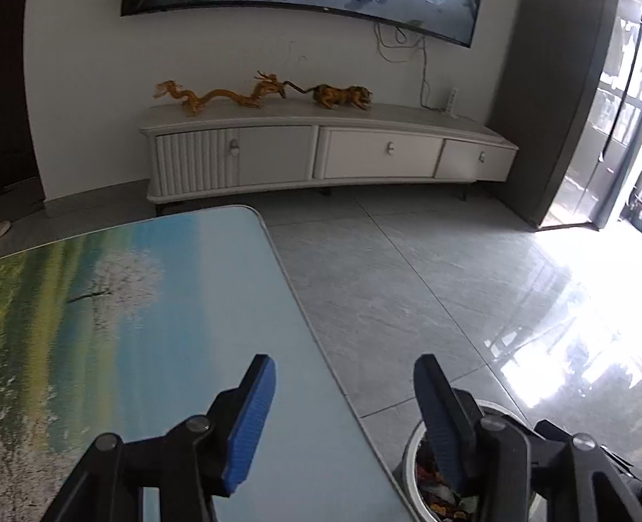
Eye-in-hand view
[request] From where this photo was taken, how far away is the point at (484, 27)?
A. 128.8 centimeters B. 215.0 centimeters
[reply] A. 128.8 centimeters
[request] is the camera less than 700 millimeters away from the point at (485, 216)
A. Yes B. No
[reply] B. No
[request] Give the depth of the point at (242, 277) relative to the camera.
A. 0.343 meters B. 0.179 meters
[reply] A. 0.343 meters
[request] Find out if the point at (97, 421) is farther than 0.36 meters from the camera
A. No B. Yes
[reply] A. No
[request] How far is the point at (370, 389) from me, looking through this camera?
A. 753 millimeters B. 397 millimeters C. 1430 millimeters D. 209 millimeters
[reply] A. 753 millimeters
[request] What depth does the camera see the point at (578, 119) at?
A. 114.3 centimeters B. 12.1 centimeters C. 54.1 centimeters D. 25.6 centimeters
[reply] A. 114.3 centimeters
